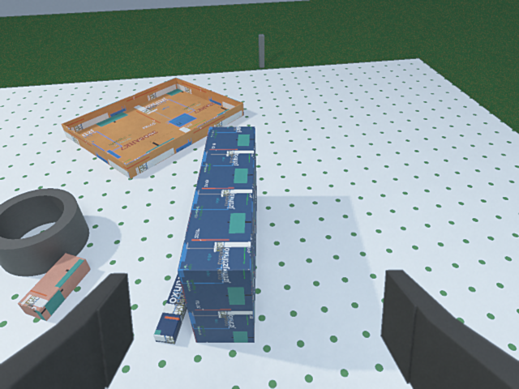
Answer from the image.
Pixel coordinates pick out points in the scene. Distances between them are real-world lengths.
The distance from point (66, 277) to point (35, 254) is 4.8 cm.
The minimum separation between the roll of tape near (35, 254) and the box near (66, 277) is 0.5 cm.
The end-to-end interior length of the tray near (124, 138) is 26.0 cm.
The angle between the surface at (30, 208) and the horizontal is 90 deg.
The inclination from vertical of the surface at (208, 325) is 0 deg.
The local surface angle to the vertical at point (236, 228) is 90 deg.
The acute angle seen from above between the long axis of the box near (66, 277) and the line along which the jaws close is 71 deg.
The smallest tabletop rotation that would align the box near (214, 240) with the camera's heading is 1 deg.
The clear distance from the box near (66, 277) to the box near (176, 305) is 10.9 cm.
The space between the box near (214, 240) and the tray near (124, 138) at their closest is 13.5 cm.
